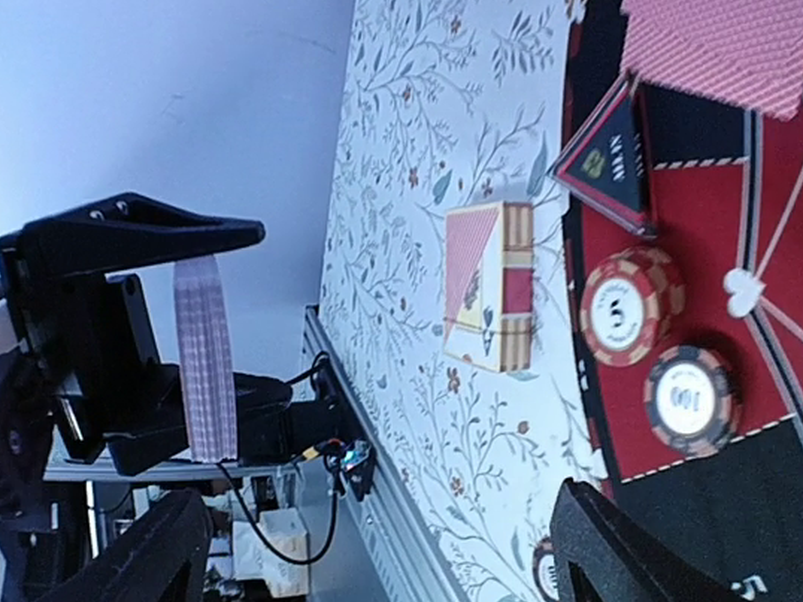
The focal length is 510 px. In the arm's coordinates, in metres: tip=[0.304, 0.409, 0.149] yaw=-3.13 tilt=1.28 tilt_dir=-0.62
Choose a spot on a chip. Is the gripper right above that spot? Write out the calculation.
Chip: pixel (691, 398)
Where the gripper would land: (731, 425)
Gap right in the picture ≈ -0.017 m
Gap up in the picture ≈ 0.009 m
Picture right, in the arm's axes = (cos(yaw), sin(yaw)) = (cos(-3.13), sin(-3.13)) = (-1.000, -0.012)
Picture up, in the arm's axes = (-sin(yaw), cos(yaw)) = (0.012, -1.000)
Move = gap right * picture right + gap up * picture up = -0.017 * (-1.000, -0.012) + 0.009 * (0.012, -1.000) = (0.017, -0.009) m
New position = tip + move = (0.304, 0.409) + (0.017, -0.009) = (0.321, 0.400) m
Length of the move = sqrt(0.017^2 + (-0.009)^2) = 0.019 m
Lined up (within 0.02 m)? 0.019 < 0.02, so yes
